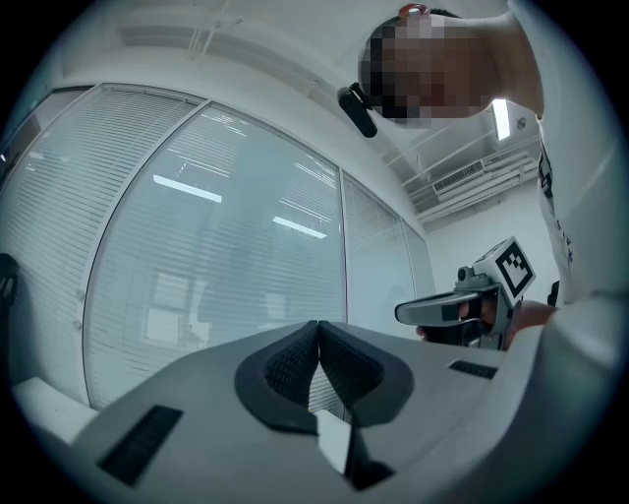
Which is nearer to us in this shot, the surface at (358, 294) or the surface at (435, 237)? The surface at (358, 294)
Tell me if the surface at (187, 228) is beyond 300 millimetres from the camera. Yep
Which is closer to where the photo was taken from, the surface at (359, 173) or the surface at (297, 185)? The surface at (297, 185)
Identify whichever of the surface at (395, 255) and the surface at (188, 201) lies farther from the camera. The surface at (395, 255)
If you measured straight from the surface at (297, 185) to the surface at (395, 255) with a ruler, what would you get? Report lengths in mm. ~1015 millimetres
